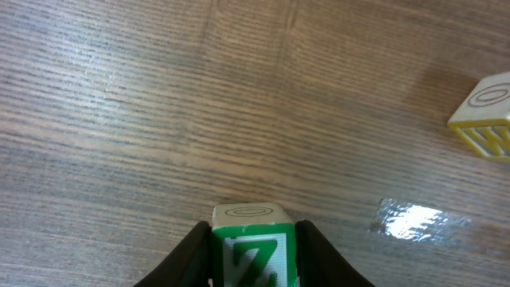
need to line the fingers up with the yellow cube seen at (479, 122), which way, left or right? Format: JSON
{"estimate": "right"}
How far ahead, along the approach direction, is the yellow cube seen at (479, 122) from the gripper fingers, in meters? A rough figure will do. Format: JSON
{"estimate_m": 0.04}
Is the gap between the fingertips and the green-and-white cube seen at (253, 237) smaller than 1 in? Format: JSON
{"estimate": true}
